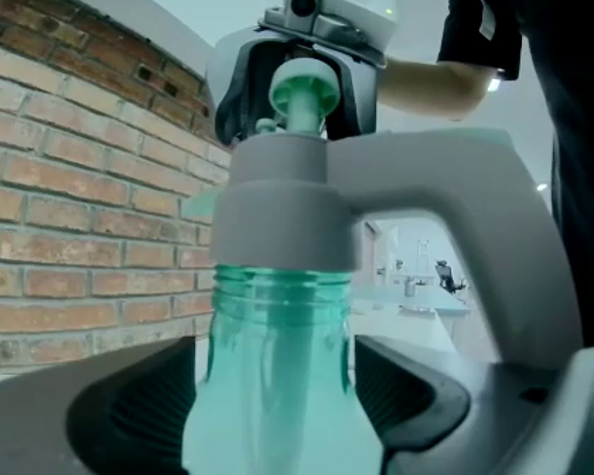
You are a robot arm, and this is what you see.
how far away is the green bottle at (x=272, y=354) from the camera in this shot
Use cm.
Answer: 7.4 centimetres.
Give an estimate of the distance between the green bottle at (x=272, y=354) and pixel (x=236, y=277). Use cm.
Answer: 3.2 centimetres.
In this image, which is closer: pixel (x=248, y=310) or pixel (x=284, y=95)?
Answer: Pixel (x=248, y=310).
Estimate the extra distance from the camera to pixel (x=198, y=304) compared with pixel (x=238, y=171). Use cm.
Answer: 40.9 centimetres.
How far away from the viewer does pixel (x=236, y=277) sit, in cm?
Answer: 7.9 centimetres.
